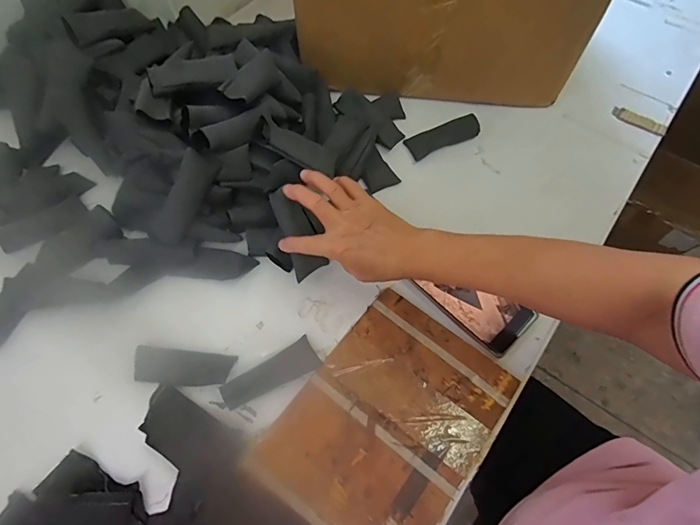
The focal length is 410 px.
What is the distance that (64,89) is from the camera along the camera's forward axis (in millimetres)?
504

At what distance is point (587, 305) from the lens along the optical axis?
0.329 meters

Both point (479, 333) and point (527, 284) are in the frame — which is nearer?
point (527, 284)

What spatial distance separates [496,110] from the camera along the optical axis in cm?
61.3

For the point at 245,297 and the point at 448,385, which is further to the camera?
the point at 245,297

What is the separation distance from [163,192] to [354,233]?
0.250 meters

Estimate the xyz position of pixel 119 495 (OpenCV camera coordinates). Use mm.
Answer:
(-216, 219, 379)

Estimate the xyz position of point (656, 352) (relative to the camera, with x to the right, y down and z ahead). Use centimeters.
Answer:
(23.7, 7.0, 31.7)

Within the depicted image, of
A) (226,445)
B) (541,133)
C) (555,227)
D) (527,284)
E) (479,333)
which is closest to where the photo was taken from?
(527,284)

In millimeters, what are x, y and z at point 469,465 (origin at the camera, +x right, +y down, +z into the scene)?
(118, 202, 402)

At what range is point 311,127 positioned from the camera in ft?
1.876

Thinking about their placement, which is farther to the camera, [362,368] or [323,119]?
[323,119]

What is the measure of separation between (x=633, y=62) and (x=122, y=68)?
0.876 m

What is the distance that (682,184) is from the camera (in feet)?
3.493

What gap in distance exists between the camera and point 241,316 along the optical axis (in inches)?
18.94

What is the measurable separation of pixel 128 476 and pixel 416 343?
320 millimetres

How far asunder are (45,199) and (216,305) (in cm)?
27.6

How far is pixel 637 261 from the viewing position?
0.318 meters

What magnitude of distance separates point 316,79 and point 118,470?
522 millimetres

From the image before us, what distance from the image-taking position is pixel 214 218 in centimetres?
51.2

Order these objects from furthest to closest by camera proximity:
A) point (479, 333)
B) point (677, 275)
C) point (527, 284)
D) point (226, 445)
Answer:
1. point (479, 333)
2. point (226, 445)
3. point (527, 284)
4. point (677, 275)

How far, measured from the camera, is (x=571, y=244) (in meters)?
0.349

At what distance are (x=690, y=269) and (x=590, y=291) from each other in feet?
0.209
